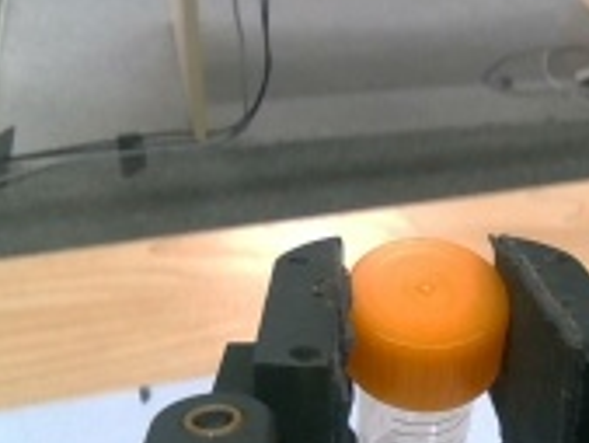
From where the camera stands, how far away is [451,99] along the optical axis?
68.76 inches

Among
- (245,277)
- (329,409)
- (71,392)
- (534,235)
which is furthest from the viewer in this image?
(534,235)

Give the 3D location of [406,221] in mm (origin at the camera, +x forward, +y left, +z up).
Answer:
(372, -55, 0)

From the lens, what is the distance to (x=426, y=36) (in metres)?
1.980

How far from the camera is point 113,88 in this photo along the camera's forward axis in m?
1.748

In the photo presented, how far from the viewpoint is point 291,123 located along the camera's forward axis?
1641 millimetres

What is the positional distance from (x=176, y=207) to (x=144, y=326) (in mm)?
1118

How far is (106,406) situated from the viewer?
261mm

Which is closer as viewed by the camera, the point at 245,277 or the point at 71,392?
the point at 71,392

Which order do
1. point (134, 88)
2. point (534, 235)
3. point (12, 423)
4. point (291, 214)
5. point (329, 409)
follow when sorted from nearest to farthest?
point (329, 409) < point (12, 423) < point (534, 235) < point (291, 214) < point (134, 88)

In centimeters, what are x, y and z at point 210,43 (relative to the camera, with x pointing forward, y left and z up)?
(186.7, 19.6, 41.9)

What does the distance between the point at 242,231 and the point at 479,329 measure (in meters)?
0.278

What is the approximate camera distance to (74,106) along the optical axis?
1687 millimetres

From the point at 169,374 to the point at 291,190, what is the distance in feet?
3.843

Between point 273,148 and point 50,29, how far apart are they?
0.749 m

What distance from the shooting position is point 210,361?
30.2 centimetres

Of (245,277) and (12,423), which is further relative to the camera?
(245,277)

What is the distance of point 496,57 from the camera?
1.902m

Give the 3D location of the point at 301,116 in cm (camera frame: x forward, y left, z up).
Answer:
(166.6, -1.8, 22.3)

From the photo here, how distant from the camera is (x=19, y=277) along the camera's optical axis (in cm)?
33.8

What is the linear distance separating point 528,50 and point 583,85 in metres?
0.195

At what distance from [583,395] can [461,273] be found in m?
0.029

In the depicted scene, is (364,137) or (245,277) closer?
(245,277)
